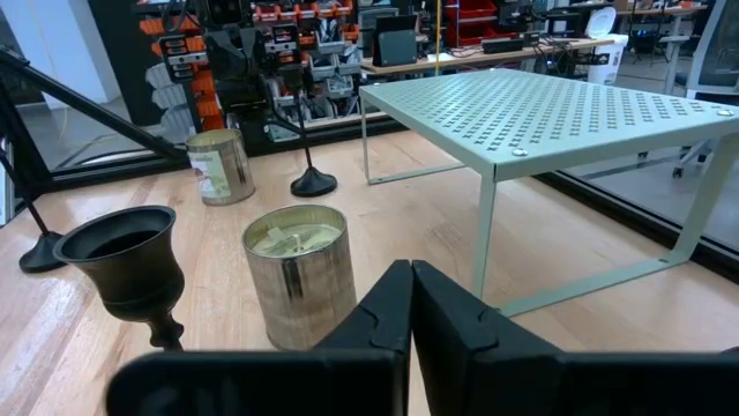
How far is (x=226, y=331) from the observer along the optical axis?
0.302m

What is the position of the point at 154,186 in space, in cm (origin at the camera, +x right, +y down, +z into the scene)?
(-35.2, -4.0, 60.5)

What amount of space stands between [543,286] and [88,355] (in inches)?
14.63

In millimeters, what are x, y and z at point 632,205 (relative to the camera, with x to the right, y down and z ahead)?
(279, -6, 397)

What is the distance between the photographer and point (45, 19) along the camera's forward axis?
3292 millimetres

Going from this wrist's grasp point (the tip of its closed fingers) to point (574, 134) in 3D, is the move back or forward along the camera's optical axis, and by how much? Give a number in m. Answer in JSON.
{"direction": "forward", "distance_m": 0.137}

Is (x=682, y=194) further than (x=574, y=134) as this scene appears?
Yes

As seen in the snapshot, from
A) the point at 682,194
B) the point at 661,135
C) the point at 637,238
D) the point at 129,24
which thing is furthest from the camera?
the point at 129,24

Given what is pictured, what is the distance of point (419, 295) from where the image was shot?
0.086m

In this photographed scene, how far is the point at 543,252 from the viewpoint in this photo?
35.8 centimetres

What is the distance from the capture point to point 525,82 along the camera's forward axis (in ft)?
1.356

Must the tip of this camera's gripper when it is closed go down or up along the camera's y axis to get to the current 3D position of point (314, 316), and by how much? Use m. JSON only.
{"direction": "down", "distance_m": 0.055}

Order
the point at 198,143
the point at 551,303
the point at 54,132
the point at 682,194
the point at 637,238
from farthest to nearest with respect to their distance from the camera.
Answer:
the point at 54,132
the point at 682,194
the point at 198,143
the point at 637,238
the point at 551,303

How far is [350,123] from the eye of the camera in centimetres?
77.1

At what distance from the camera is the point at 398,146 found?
0.674 m

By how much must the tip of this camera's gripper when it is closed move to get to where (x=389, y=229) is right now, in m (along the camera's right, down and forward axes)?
(0.011, 0.002, 0.313)

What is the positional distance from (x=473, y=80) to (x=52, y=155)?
3.890 m

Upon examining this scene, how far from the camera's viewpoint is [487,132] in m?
0.262

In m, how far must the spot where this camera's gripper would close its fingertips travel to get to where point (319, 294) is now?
0.162

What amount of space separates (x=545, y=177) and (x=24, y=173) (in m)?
0.797

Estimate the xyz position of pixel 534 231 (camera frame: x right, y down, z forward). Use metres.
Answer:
(0.171, 0.022, 0.392)

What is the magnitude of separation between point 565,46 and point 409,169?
8.065ft

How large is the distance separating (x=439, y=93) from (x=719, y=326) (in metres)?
0.304

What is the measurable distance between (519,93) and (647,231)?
0.188 m

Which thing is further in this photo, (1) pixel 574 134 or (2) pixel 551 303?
(2) pixel 551 303

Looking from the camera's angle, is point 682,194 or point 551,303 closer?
point 551,303

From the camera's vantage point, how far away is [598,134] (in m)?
0.244
